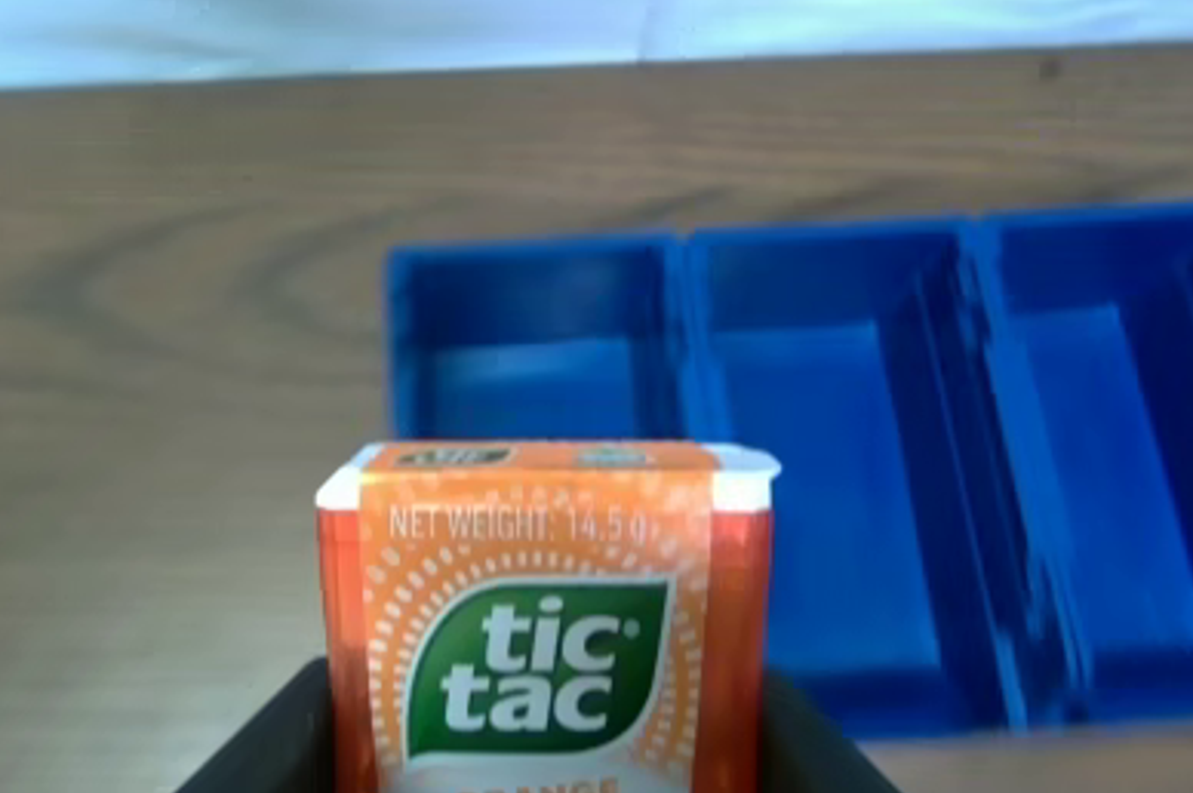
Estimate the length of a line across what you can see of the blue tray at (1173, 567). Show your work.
Actual size ~ 17.0 cm
Edge pixels: (881, 227), (911, 733)
Size in the image = sqrt((911 - 881)**2 + (733 - 227)**2) = 507 px
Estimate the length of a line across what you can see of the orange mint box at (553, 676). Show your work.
Actual size ~ 3.1 cm
Edge pixels: (333, 676), (760, 676)
Size in the image = 760 - 333 = 427 px
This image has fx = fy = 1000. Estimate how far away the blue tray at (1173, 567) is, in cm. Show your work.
Distance = focal length * actual size / size in the image = 1000 * 17.0 / 507 = 33.5 cm
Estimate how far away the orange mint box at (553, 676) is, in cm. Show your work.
Distance = focal length * actual size / size in the image = 1000 * 3.1 / 427 = 7.3 cm
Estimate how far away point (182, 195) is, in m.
0.42
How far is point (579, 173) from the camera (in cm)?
42.8
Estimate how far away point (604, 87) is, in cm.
44.3
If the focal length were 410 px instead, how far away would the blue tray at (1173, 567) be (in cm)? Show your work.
Distance = focal length * actual size / size in the image = 410 * 17.0 / 507 = 13.7 cm
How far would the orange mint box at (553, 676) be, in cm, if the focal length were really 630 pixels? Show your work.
Distance = focal length * actual size / size in the image = 630 * 3.1 / 427 = 4.6 cm
